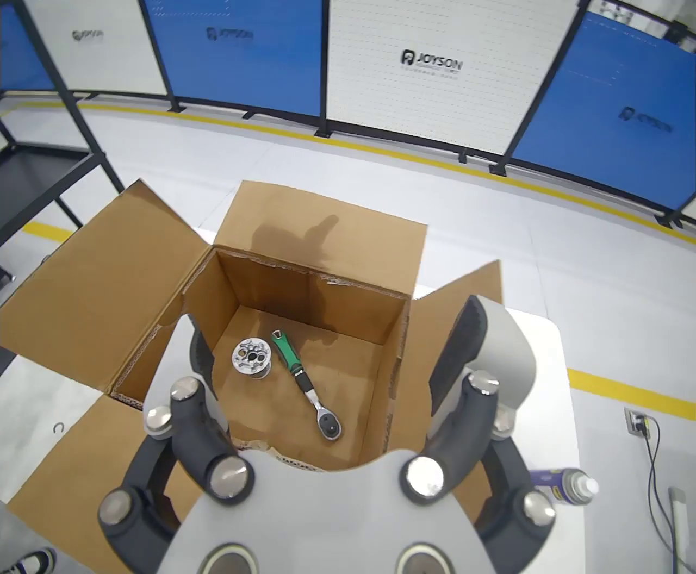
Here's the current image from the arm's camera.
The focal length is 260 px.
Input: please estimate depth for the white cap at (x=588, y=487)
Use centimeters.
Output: Around 29.2 cm
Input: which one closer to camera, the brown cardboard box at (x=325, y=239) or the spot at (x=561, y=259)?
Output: The brown cardboard box at (x=325, y=239)
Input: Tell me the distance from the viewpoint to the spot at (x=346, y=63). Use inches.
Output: Around 71.1 in
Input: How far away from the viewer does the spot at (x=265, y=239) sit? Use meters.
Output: Around 0.381 m
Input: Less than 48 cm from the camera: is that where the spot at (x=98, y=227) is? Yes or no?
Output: Yes
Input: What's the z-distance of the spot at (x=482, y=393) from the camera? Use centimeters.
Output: Around 7.3 cm
